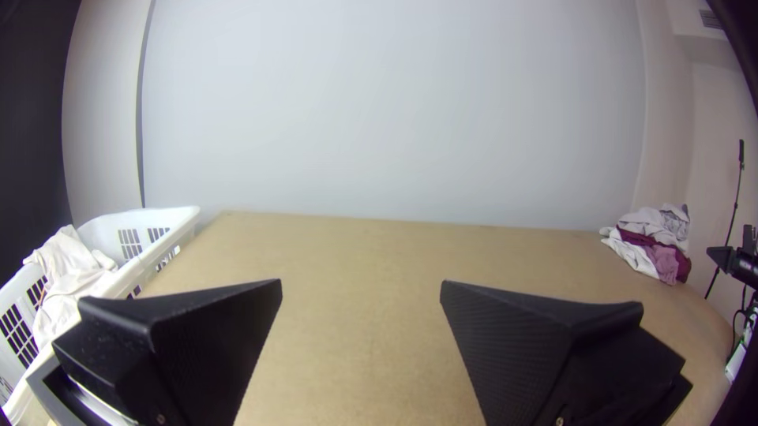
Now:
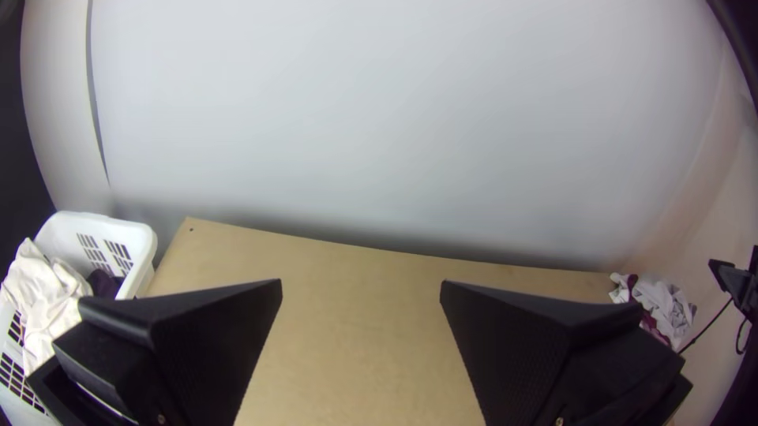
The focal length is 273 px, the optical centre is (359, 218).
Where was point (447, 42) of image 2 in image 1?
[396, 70]
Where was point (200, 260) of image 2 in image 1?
[237, 226]
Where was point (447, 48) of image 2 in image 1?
[397, 74]
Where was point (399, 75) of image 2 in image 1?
[370, 97]
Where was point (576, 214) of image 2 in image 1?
[541, 182]
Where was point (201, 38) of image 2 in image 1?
[237, 85]
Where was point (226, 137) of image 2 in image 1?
[254, 157]
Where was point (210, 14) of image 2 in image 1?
[243, 69]
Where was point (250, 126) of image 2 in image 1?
[273, 146]
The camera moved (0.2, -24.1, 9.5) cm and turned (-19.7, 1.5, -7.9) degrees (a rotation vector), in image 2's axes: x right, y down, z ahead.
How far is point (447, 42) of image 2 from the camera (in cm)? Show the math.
In image 1: (396, 70)
Lens distortion: too large to triangulate
Depth: about 32.6 cm
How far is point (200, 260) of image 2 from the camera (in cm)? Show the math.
In image 1: (237, 226)
Lens distortion: too large to triangulate
Depth: about 35.1 cm
